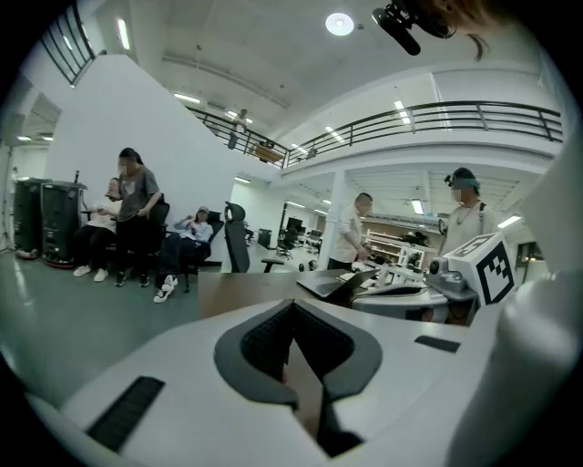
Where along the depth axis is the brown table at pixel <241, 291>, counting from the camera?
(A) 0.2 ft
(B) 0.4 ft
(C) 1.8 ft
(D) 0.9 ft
C
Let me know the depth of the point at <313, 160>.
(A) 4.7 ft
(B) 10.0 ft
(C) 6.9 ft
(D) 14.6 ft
B
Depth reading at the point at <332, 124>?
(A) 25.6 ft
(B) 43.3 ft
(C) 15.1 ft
C
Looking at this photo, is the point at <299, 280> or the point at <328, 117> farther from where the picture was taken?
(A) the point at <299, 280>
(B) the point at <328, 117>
B
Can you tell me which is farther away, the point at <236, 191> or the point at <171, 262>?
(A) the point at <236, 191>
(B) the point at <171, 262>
A
